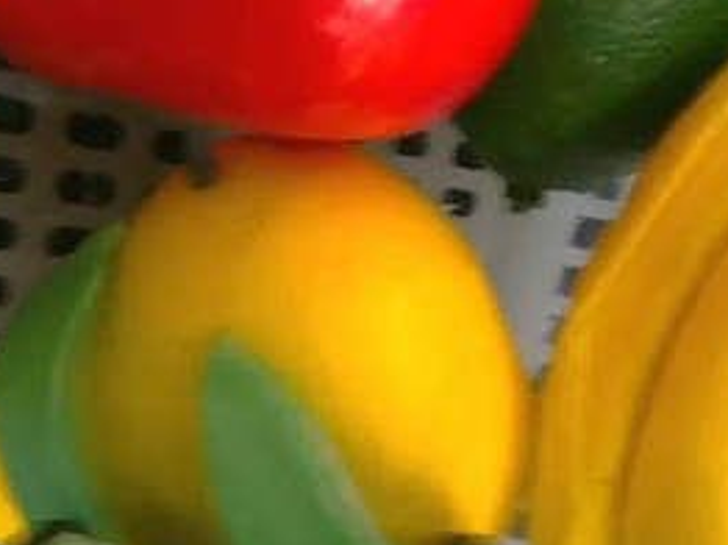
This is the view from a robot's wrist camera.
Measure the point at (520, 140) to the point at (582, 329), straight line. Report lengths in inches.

1.6 inches

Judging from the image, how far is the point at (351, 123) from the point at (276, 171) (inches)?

0.6 inches

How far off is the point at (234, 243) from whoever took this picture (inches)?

5.5 inches

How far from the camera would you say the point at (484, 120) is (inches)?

7.0 inches

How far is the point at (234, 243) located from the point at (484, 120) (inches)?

2.2 inches

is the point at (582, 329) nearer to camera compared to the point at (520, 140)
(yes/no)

Yes

